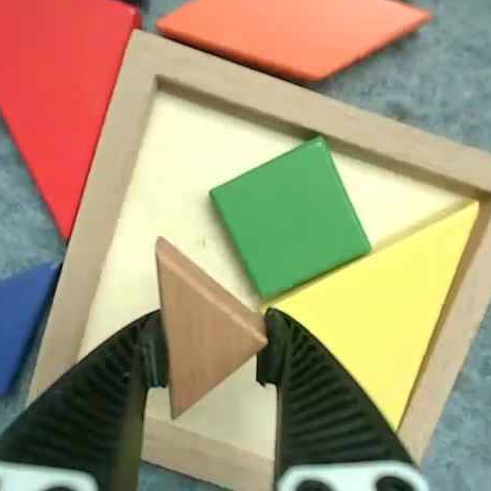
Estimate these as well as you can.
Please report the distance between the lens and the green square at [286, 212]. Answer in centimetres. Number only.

13.7

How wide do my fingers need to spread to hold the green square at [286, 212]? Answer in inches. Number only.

1.4

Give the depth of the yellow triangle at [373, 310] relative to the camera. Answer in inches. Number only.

5.5

